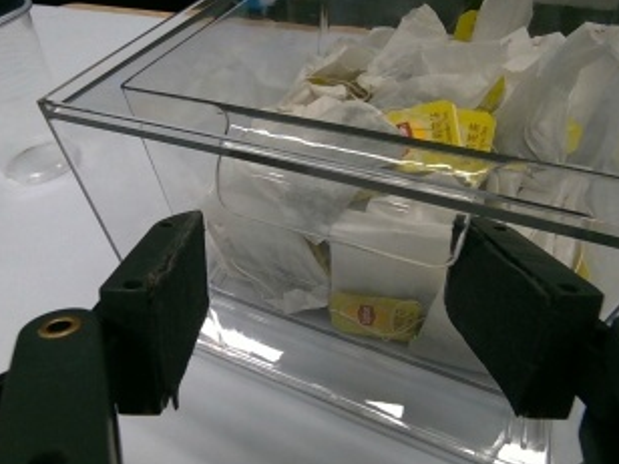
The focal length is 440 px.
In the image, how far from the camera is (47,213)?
246 mm

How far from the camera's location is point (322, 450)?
6.01 inches

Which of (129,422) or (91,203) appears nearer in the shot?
(91,203)

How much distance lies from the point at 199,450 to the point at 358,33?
0.728 feet

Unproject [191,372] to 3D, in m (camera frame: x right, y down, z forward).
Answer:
(-0.048, 0.057, 0.174)

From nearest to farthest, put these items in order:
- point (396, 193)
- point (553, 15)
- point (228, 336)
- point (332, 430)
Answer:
point (396, 193), point (332, 430), point (228, 336), point (553, 15)

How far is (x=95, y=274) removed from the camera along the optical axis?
213 millimetres

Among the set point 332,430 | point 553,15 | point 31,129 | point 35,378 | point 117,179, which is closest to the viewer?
point 35,378

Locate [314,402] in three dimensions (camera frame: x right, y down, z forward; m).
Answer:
(0.002, 0.064, 0.164)

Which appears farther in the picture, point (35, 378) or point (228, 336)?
point (228, 336)

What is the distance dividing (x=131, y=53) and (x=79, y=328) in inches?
3.66

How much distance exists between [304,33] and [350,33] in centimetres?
3.5

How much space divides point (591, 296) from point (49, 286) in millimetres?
224

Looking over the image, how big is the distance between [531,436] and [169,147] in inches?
5.98

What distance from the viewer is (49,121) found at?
0.360 feet

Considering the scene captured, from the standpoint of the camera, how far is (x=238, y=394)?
0.17 metres

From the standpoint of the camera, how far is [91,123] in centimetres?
10.4

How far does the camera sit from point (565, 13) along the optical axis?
0.20m

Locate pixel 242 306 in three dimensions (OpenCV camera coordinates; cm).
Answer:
(-3.0, 3.3, 19.0)

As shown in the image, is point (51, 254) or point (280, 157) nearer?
point (280, 157)

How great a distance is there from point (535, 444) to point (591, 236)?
0.11m

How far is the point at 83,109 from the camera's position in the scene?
106mm

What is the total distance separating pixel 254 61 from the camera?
18.7cm
